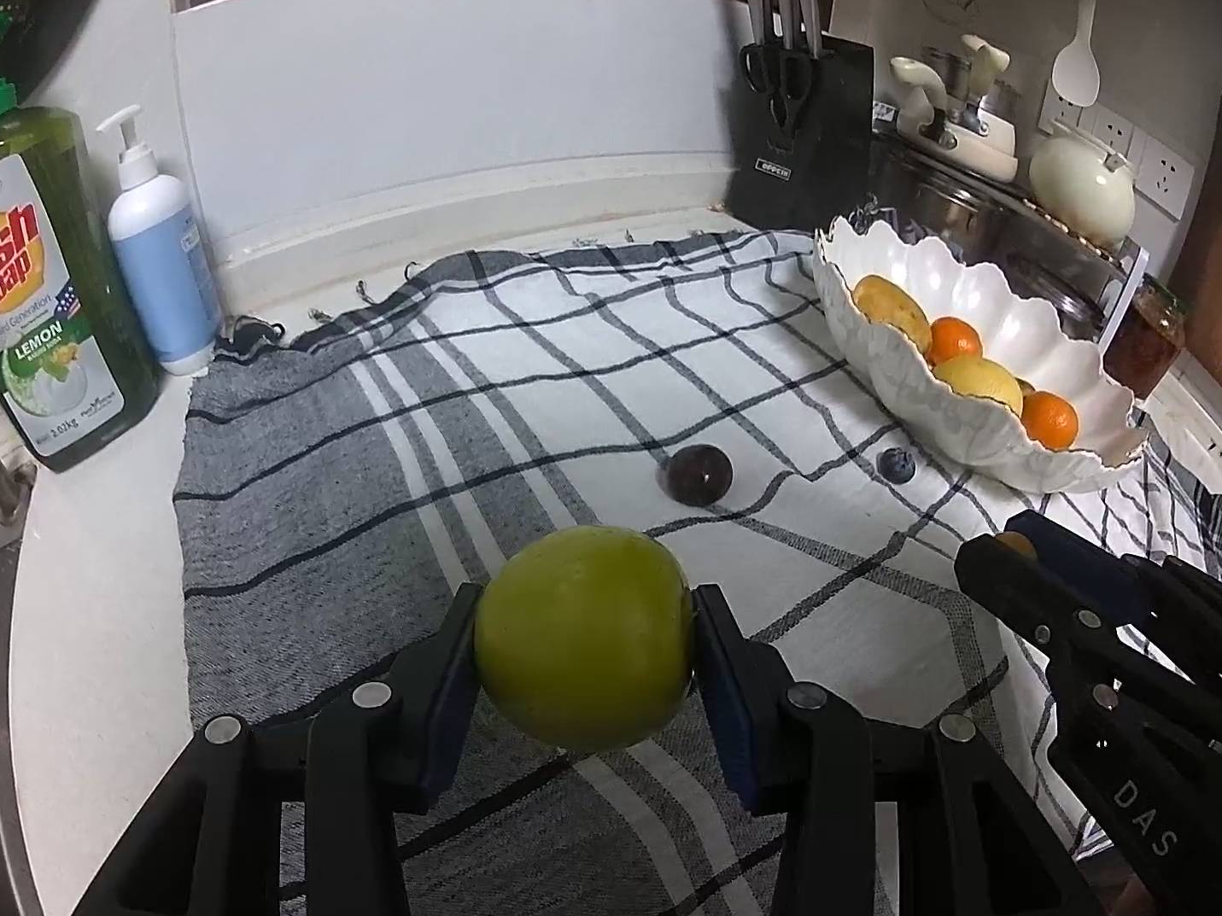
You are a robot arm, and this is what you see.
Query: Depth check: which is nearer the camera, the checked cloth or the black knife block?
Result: The checked cloth
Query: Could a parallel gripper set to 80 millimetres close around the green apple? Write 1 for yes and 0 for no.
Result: 1
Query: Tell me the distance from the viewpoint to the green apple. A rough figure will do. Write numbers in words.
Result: Eighty-eight millimetres
